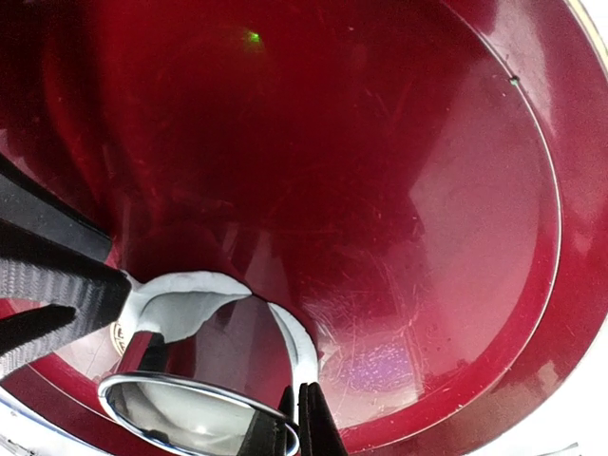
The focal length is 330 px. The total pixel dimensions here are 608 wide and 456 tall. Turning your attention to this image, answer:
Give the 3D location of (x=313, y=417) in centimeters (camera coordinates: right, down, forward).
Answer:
(0.4, 4.6, 7.1)

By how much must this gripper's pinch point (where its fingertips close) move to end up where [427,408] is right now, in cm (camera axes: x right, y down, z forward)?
(6.0, 3.4, 3.7)

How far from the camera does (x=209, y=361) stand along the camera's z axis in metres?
0.07

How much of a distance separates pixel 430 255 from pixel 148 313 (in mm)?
84

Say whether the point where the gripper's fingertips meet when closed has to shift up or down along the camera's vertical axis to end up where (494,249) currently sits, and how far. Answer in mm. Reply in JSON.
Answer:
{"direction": "up", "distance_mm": 45}

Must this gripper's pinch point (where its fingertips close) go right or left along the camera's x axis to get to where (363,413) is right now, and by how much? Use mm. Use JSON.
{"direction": "right", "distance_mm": 28}

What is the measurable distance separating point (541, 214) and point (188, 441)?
13.4 centimetres

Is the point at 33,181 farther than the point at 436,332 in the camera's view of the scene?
No

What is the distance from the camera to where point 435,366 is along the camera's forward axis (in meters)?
0.11

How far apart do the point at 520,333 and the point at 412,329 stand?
0.170 ft

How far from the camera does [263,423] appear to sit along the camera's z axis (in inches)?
2.74

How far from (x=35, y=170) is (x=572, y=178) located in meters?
0.16

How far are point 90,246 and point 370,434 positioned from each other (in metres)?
0.15

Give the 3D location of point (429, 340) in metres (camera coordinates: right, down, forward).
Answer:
(0.046, 0.039, 0.103)

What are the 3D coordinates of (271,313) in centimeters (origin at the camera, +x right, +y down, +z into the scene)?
(-0.8, 2.6, 9.8)

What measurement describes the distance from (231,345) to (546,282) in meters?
0.11

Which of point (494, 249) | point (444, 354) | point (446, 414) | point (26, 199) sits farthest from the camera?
point (446, 414)

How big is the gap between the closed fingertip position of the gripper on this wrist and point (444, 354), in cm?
5.5

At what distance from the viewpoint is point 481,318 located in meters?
0.10

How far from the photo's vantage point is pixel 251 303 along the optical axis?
95 millimetres

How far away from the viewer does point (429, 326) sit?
3.88 inches

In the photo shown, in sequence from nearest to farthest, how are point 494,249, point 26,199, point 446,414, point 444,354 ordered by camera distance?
point 26,199 < point 494,249 < point 444,354 < point 446,414

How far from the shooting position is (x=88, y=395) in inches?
6.13

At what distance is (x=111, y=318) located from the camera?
0.08 m

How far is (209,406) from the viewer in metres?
0.10

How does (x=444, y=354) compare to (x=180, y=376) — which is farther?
(x=444, y=354)
